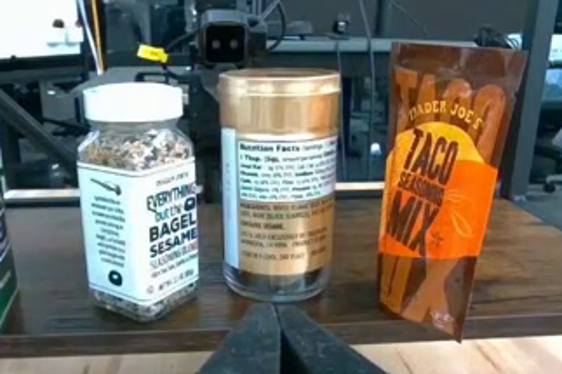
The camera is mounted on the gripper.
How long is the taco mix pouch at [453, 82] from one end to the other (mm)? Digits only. 125
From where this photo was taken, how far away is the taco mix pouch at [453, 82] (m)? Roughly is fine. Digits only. 0.23
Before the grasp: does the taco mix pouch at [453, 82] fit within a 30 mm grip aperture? no
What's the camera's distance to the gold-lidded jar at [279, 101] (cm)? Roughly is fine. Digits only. 26
